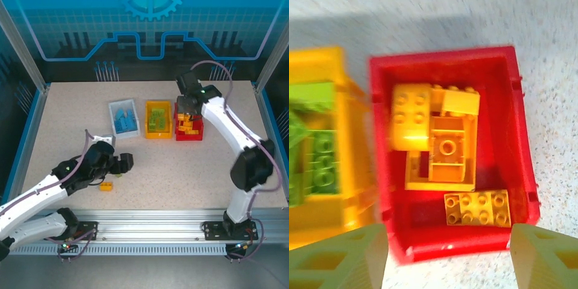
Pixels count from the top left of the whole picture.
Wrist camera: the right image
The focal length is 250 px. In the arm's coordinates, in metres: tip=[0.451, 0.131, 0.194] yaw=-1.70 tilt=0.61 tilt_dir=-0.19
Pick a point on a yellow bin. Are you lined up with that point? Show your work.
Yellow bin: at (353, 155)
Going straight down, the gripper lands at: (441, 201)
Gap right in the image ≈ -0.070 m
Gap up in the image ≈ 0.041 m
Image right, in the arm's axes = (cos(yaw), sin(yaw)) = (cos(-1.70), sin(-1.70)) = (-0.129, -0.992)
Image up, in the arm's axes = (-sin(yaw), cos(yaw)) = (0.992, -0.129)
Move = gap right × image right + gap up × image up = -0.070 × (-0.129, -0.992) + 0.041 × (0.992, -0.129) = (0.050, 0.064) m
New position = tip + move = (0.451, 0.131) + (0.050, 0.064) = (0.501, 0.195) m
Length of the move = √(0.050² + 0.064²) = 0.081 m
Lined up (within 0.02 m)? 0.081 ≥ 0.02, so no
